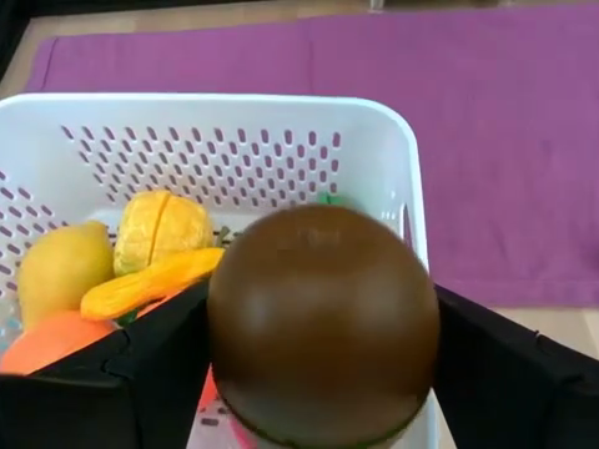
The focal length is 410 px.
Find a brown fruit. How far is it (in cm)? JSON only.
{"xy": [322, 303], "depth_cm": 6.8}
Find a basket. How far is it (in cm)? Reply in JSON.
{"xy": [54, 156], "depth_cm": 20.6}
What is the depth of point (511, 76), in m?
0.271
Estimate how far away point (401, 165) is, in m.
0.156
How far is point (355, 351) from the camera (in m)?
0.067
